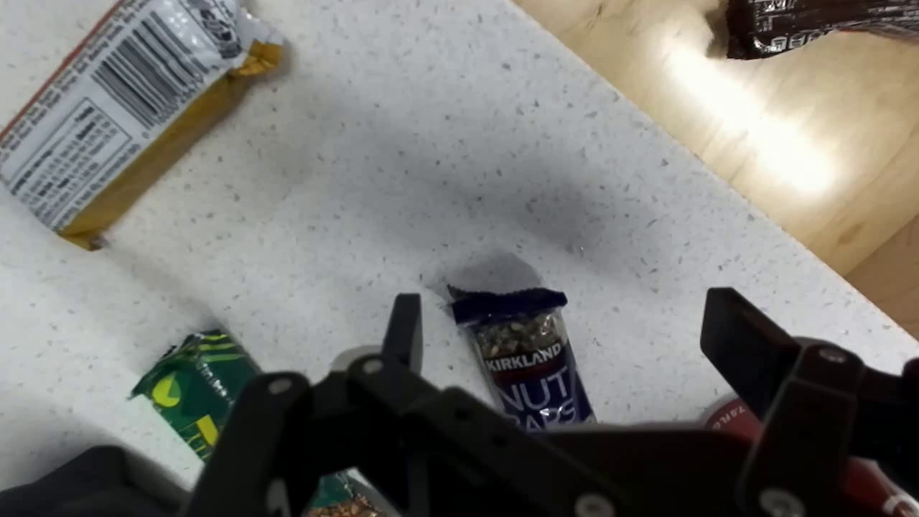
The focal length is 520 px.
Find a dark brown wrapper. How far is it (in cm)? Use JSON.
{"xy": [798, 25], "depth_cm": 27.9}
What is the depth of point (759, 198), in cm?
33.9
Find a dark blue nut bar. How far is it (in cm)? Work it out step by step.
Pixel: (534, 373)
Opposite edges: (479, 362), (569, 341)
Apparent span = sqrt((569 - 479)^2 + (362 - 341)^2) = 92 px
Real span: about 3.6 cm
Depth = focal length * real span / apparent span = 520 * 3.6 / 92 = 20.3 cm
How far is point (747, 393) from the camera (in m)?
0.135
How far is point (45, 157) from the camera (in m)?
0.181
